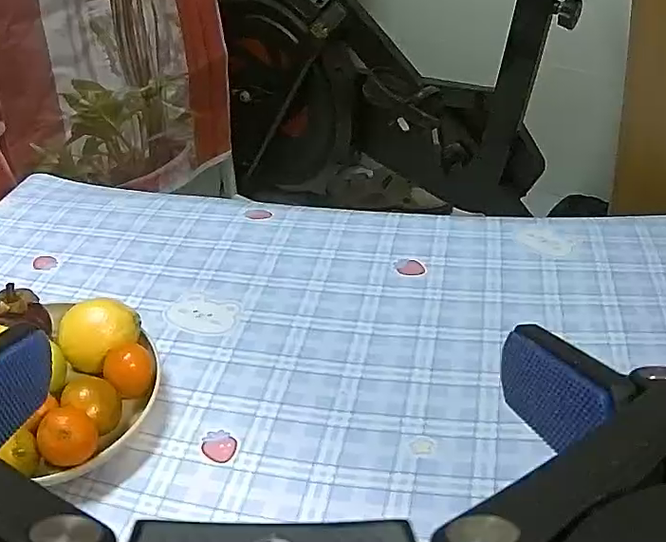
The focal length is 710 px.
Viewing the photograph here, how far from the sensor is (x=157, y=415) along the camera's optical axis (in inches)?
19.55

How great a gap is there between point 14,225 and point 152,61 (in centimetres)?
64.7

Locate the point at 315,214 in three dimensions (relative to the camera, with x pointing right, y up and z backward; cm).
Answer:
(-1.8, 5.7, -72.2)

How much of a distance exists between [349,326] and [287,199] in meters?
1.09

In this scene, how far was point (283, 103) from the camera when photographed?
148.4 cm

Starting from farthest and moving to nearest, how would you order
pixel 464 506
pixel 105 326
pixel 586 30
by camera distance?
pixel 586 30 → pixel 105 326 → pixel 464 506

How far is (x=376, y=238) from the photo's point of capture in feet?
2.23

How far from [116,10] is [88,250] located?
0.67m

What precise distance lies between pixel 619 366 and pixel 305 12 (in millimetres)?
1044

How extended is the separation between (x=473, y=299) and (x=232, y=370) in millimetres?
209

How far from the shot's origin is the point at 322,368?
534mm

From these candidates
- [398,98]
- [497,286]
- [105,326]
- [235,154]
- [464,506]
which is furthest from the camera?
[235,154]

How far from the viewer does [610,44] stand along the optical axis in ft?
4.24

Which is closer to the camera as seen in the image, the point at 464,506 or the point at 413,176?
the point at 464,506

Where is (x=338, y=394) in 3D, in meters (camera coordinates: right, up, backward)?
(0.005, -0.090, -0.513)

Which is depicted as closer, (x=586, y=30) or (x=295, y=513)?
(x=295, y=513)

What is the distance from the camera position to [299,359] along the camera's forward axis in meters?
0.55

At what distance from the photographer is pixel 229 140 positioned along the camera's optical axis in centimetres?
149.9

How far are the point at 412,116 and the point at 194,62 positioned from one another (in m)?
0.50

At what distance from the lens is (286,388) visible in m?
0.52

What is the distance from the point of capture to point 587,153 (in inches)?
56.46

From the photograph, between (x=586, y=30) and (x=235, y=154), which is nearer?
(x=586, y=30)

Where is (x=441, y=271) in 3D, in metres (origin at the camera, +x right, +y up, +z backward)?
(0.097, -0.001, -0.632)
